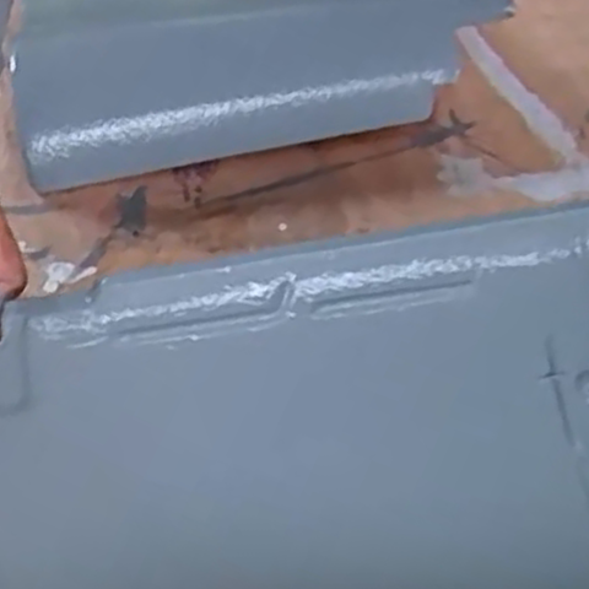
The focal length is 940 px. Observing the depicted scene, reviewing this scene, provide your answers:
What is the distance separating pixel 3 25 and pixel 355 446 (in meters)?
0.426

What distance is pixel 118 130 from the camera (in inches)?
22.62

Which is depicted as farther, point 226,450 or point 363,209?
point 363,209

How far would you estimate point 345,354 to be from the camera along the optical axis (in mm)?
453

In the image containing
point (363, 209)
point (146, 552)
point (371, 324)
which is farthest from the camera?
point (363, 209)

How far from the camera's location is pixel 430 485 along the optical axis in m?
0.432

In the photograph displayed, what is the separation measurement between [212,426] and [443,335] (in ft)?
0.388

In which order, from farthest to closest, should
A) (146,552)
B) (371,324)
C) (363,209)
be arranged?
1. (363,209)
2. (371,324)
3. (146,552)

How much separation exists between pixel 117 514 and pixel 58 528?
27mm

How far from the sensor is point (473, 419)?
0.447 m

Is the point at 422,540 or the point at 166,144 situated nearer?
the point at 422,540

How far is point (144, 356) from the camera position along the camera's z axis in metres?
0.447

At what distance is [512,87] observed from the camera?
63.4cm

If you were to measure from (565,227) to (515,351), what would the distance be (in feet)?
0.207

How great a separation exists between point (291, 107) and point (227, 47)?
0.241 feet

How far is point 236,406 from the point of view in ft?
1.462

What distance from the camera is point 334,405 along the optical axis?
0.446 meters

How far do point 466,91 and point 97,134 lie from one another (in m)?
0.243

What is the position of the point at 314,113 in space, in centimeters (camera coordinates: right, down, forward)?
(1.2, -11.4, 58.8)

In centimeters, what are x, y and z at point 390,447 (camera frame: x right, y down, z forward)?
(4.4, 7.0, 44.1)

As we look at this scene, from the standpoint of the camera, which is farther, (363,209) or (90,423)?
(363,209)

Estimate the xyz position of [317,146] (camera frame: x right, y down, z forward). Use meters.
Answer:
(0.014, -0.094, 0.594)

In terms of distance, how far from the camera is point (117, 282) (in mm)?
444
